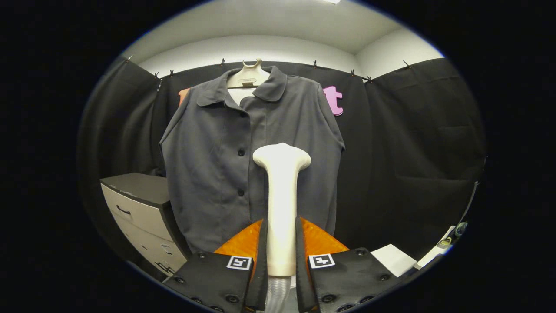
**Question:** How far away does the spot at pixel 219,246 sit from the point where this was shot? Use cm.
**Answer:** 28.8

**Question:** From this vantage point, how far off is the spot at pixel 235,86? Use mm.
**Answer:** 332

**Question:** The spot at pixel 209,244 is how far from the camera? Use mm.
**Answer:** 283

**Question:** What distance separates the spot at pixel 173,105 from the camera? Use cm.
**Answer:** 88.4

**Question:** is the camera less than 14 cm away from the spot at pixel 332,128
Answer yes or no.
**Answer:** no

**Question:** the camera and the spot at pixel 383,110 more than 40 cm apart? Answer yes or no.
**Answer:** yes

